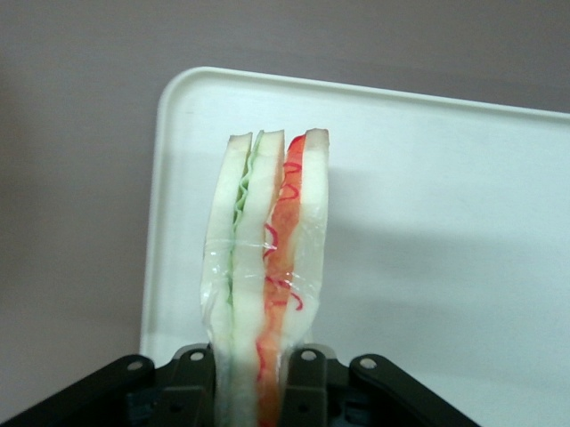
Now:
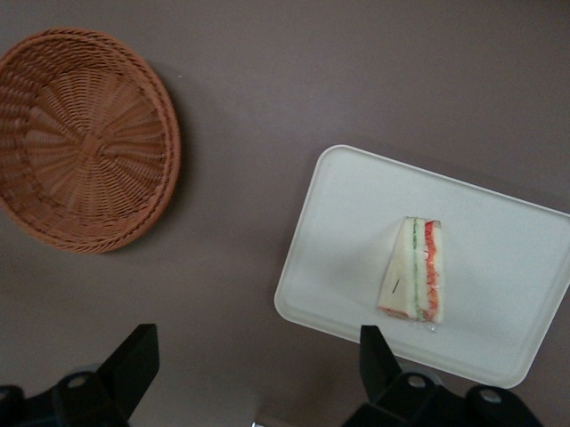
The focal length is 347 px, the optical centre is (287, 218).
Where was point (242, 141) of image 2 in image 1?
[36, 99]
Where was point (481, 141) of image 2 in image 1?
[470, 20]
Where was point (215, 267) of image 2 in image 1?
[40, 327]
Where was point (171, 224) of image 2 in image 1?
out of view
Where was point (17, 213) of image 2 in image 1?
out of view
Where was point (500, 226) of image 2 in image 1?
[531, 180]
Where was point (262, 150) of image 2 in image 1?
[73, 110]
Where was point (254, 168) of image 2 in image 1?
[66, 145]
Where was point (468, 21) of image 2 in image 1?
out of view
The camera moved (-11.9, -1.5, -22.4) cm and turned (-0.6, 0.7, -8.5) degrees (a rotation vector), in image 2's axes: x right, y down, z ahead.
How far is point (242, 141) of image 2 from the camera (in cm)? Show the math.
Same point in image 1: (36, 99)
Lens distortion: small
With the camera's turn undone = (36, 99) rotated by (0.6, -0.7, 8.5) degrees = (49, 57)
Shift in x = 49 − 242 = -193 px
Pixels from centre = 49 − 287 = -238 px
Depth = (focal length × move right − pixels from centre × move ahead) ÷ shift = (347 × (-11.9) − (-238) × (-22.4)) ÷ (-193) = (-4129.3 − 5331.2) ÷ (-193) = -9460.5 ÷ (-193) = 49.0 cm
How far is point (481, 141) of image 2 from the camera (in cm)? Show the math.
Same point in image 1: (470, 20)
Lens distortion: small
With the camera's turn undone = (470, 20) rotated by (0.6, -0.7, 8.5) degrees = (493, 46)
Shift in y = 46 − 141 = -95 px
Pixels from centre = 46 − 218 = -172 px
Depth = (focal length × move down − pixels from centre × move ahead) ÷ shift = (347 × (-1.5) − (-172) × (-22.4)) ÷ (-95) = (-520.5 − 3852.8) ÷ (-95) = -4373.3 ÷ (-95) = 46.0 cm
